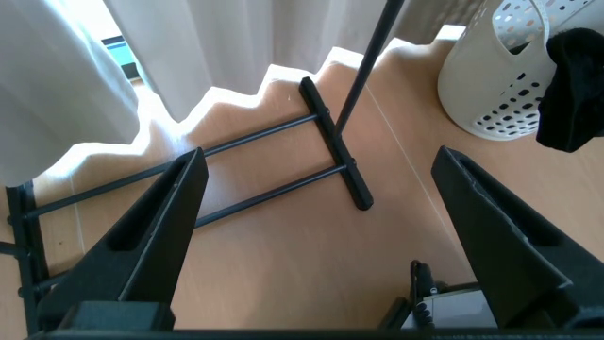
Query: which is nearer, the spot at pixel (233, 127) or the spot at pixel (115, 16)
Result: spot at pixel (115, 16)
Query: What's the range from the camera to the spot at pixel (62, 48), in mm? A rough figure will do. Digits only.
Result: 499
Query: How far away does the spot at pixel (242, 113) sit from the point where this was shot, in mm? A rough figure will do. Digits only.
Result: 866
